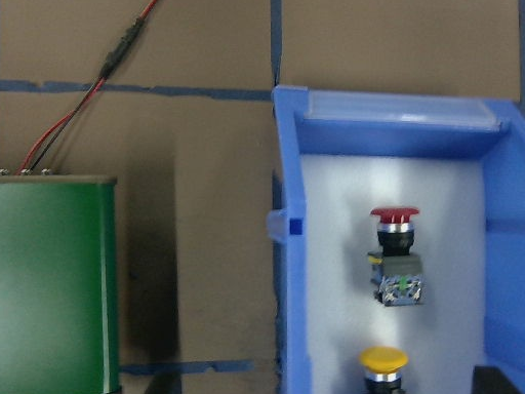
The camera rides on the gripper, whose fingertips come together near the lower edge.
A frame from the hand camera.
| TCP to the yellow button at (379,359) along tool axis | 20.8cm |
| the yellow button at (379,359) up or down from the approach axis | down |
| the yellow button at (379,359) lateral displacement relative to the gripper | 5.9cm right |
